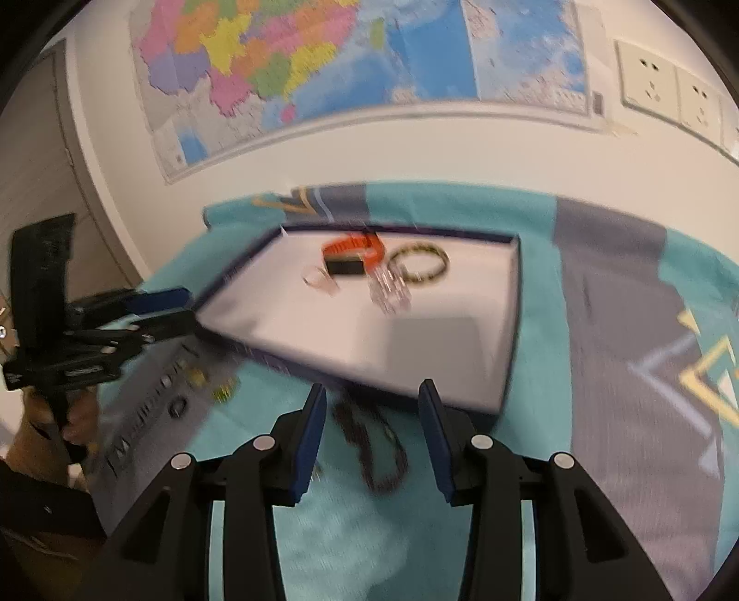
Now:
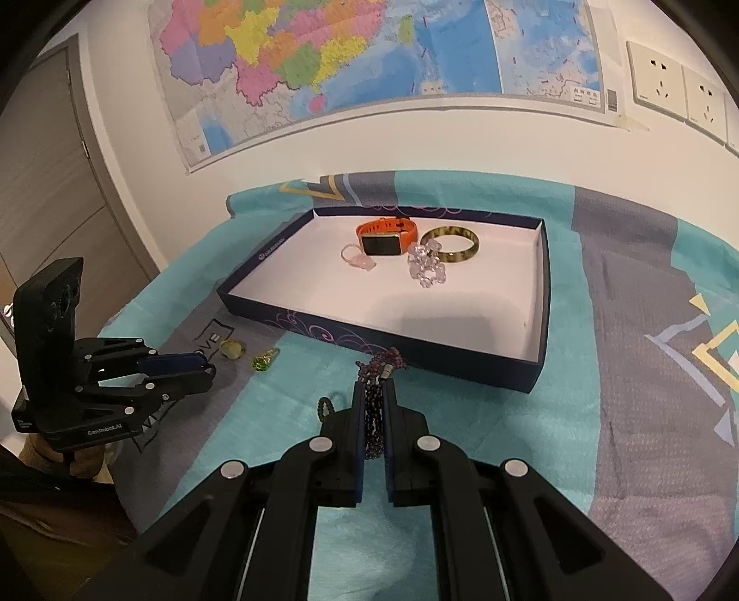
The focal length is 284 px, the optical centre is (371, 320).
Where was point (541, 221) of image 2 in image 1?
[516, 236]
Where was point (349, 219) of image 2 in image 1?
[317, 238]
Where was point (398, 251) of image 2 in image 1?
[363, 274]
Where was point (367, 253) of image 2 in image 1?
[332, 275]
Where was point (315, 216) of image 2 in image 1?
[284, 233]
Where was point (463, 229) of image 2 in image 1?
[433, 248]
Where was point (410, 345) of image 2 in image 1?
[360, 386]
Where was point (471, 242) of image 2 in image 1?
[441, 261]
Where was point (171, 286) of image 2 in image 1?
hidden
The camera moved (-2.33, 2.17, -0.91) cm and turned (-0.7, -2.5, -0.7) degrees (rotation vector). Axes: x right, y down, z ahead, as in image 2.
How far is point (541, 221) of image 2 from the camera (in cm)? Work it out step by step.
Match in image 1: (516, 236)
Lens distortion: too large to triangulate
Estimated depth: about 23.8 cm
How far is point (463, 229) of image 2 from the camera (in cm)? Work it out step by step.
Match in image 1: (433, 248)
Lens distortion: too large to triangulate
Estimated depth: about 28.8 cm
